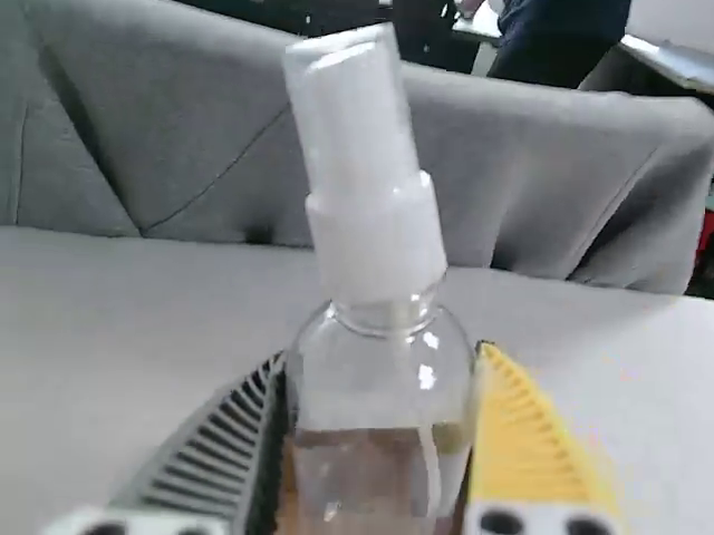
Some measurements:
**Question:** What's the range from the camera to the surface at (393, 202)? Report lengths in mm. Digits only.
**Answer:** 90

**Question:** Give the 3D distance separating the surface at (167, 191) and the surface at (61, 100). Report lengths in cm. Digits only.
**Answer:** 9.5

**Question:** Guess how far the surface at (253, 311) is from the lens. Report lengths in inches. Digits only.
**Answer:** 15.6

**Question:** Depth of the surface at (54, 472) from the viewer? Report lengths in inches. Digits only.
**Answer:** 10.6

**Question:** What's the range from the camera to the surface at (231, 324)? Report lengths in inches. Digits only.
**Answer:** 15.0

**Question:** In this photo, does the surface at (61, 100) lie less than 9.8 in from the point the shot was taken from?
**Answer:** No

